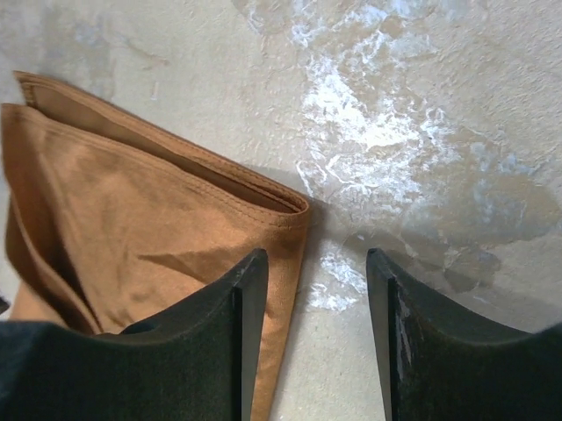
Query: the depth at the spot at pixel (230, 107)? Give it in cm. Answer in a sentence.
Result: The camera sees the spot at pixel (230, 107) at a depth of 17.9 centimeters.
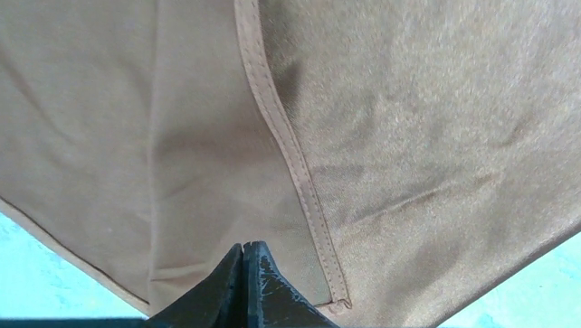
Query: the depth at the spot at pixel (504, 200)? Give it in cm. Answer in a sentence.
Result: The camera sees the spot at pixel (504, 200) at a depth of 16.7 centimeters.
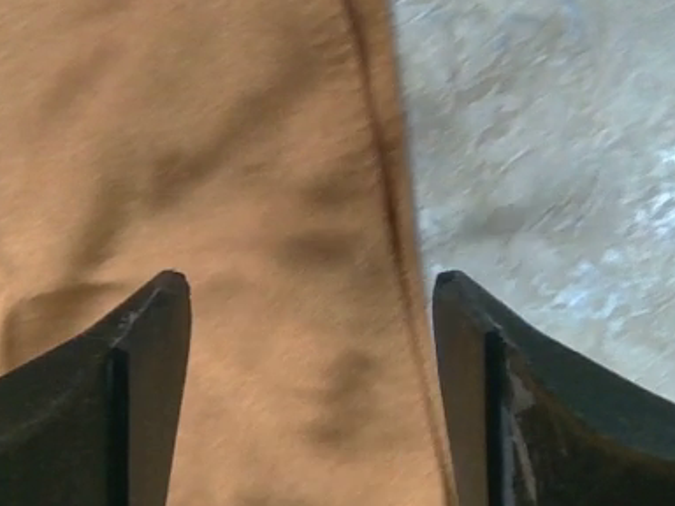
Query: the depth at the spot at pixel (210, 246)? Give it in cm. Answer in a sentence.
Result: The camera sees the spot at pixel (210, 246) at a depth of 17.8 centimeters.
